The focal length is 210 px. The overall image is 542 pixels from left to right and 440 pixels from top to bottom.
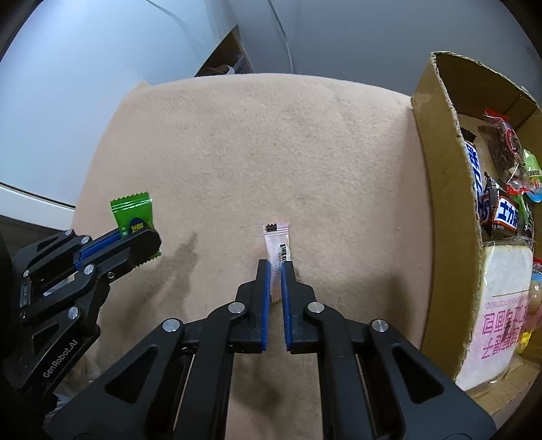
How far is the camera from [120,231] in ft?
0.327

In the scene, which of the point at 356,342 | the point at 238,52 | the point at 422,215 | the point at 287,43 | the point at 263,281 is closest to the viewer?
the point at 356,342

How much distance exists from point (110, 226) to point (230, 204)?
16.3 centimetres

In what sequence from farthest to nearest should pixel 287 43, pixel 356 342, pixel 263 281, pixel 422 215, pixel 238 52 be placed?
pixel 238 52 → pixel 287 43 → pixel 422 215 → pixel 263 281 → pixel 356 342

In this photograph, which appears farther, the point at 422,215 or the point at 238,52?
the point at 238,52

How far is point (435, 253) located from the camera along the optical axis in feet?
0.359

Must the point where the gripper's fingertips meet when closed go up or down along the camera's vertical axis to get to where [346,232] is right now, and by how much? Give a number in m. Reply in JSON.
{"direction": "up", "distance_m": 0.025}

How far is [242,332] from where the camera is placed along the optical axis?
0.221 ft

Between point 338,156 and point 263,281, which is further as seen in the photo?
point 338,156

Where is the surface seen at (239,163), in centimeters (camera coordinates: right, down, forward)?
(-2.6, -4.0, 16.0)

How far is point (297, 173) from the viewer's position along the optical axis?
0.147 meters

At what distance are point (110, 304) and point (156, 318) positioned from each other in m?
0.086

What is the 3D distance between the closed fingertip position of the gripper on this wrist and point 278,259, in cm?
0.9

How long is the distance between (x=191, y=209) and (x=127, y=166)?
0.124 m

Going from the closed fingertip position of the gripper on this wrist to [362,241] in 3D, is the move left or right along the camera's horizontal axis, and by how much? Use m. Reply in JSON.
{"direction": "right", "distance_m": 0.058}

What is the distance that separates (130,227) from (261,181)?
9.7 centimetres

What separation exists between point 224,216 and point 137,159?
14.3 centimetres

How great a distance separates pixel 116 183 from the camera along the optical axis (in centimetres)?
20.1

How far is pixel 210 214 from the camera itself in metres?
0.158

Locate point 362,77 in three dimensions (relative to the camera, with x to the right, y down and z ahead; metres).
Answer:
(0.277, -0.422, 0.495)

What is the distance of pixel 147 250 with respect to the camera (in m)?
0.107

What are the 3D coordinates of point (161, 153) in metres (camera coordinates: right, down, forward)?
(-0.114, -0.062, 0.186)

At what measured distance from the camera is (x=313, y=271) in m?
0.132

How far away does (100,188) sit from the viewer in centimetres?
21.2

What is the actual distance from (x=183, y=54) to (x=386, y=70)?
539mm

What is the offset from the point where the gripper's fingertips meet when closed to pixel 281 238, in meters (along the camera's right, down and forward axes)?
(0.005, -0.021, 0.007)

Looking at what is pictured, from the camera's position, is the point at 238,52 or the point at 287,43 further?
the point at 238,52
